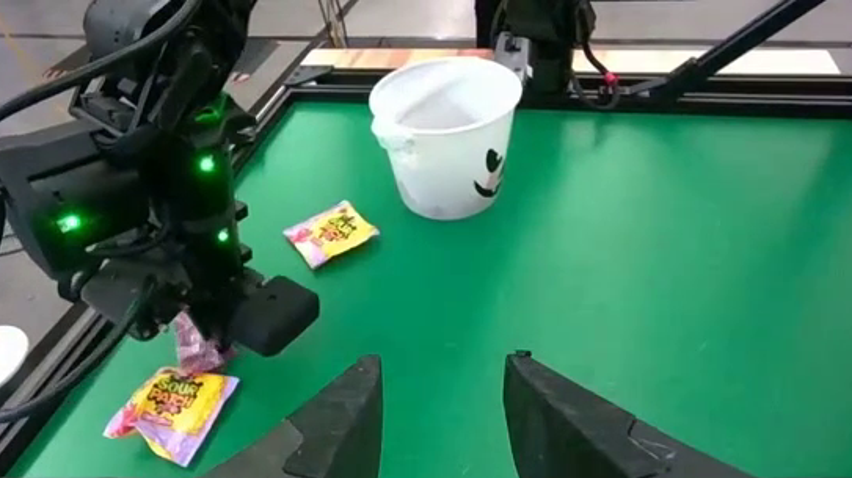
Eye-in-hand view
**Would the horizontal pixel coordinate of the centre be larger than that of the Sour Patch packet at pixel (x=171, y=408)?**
yes

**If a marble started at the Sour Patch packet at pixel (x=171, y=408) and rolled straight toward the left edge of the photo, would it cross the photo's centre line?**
no

